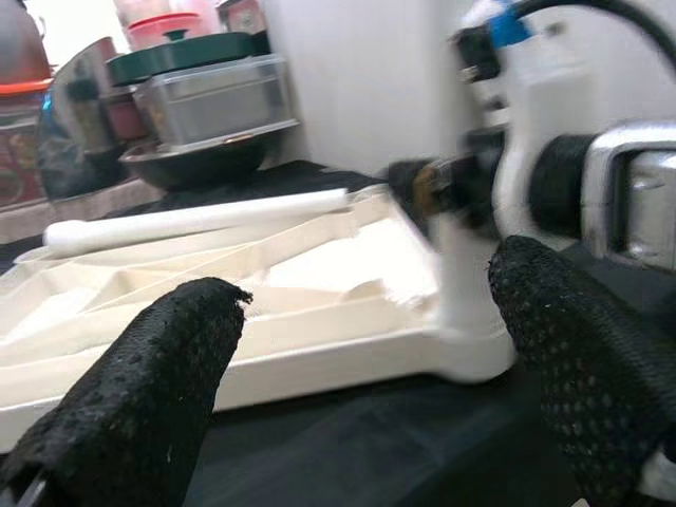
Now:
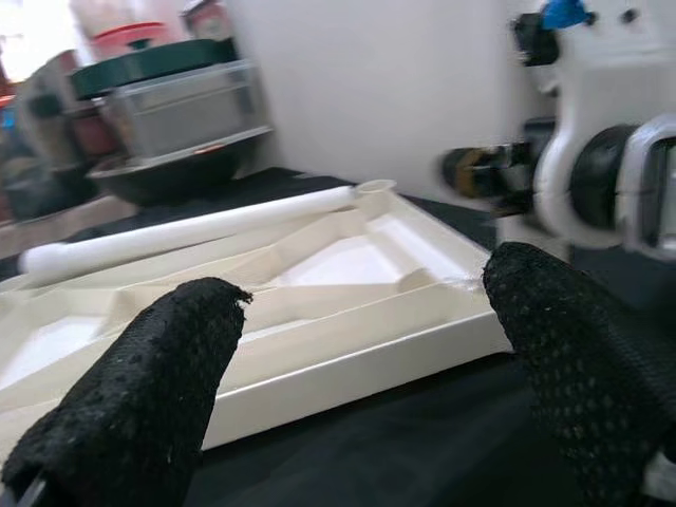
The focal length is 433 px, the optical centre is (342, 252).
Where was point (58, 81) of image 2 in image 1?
[96, 67]
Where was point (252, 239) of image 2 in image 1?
[276, 228]
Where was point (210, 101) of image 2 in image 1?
[241, 93]
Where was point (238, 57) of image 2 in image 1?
[269, 51]
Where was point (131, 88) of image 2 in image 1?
[166, 77]
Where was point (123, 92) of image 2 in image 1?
[158, 80]
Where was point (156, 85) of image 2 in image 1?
[190, 75]
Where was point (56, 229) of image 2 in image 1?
[87, 209]
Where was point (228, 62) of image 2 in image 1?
[260, 56]
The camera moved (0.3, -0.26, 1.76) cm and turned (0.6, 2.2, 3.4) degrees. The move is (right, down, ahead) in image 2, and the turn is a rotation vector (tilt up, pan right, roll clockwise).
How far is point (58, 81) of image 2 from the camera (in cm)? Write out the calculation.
Same point in image 1: (96, 67)
Lens distortion: small
Corrected for the turn = (96, 67) rotated by (-0.6, -2.2, -3.4) degrees = (64, 84)
Disparity in x = 64 - 58 = 6 px, too small to triangulate
Estimated depth ≈ 97.6 cm
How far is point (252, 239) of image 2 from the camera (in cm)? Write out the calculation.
Same point in image 1: (276, 228)
Lens distortion: small
Corrected for the turn = (276, 228) rotated by (-0.6, -2.2, -3.4) degrees = (258, 237)
Disparity in x = 258 - 252 = 6 px, too small to triangulate
Estimated depth ≈ 48.7 cm
